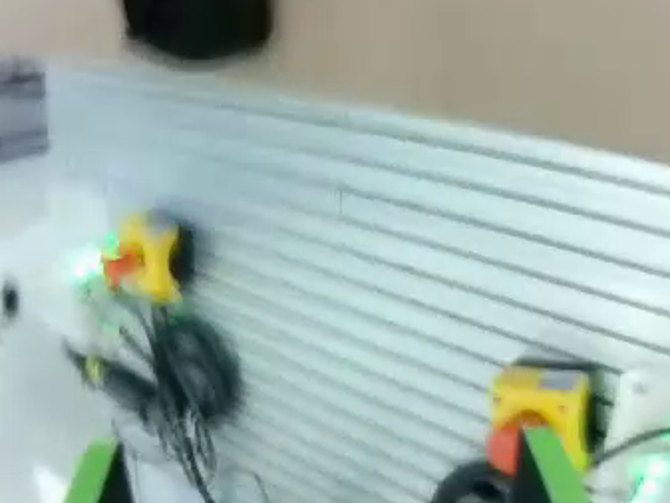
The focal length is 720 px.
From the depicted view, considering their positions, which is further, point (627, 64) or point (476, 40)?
point (476, 40)

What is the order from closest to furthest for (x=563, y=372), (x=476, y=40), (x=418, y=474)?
(x=476, y=40) → (x=563, y=372) → (x=418, y=474)

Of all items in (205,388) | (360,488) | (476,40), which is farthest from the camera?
(205,388)

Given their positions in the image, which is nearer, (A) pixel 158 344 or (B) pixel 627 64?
(B) pixel 627 64

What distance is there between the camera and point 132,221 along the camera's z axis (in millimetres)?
832

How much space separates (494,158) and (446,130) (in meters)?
0.048

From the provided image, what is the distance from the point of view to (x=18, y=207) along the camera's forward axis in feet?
3.631

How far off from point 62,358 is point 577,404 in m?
0.914

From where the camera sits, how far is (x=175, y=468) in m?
0.992

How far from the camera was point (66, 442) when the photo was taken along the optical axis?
3.788 feet

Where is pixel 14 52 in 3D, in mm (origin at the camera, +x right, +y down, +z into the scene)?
(-350, -218, 719)

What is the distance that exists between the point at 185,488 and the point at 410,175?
615 millimetres

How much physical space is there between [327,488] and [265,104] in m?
0.441

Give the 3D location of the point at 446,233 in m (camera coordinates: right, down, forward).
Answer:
(0.096, -0.015, 0.616)

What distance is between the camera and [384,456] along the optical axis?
743mm

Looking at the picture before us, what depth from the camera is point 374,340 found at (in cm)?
70.5

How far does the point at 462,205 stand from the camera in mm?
599

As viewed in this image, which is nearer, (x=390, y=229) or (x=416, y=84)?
(x=416, y=84)

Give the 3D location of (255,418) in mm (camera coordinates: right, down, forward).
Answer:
(-96, 204, 863)

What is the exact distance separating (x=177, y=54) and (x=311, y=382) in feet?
1.422

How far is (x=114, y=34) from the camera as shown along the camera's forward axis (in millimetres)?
602

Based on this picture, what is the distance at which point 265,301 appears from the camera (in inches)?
31.11

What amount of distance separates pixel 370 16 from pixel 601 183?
0.215 metres
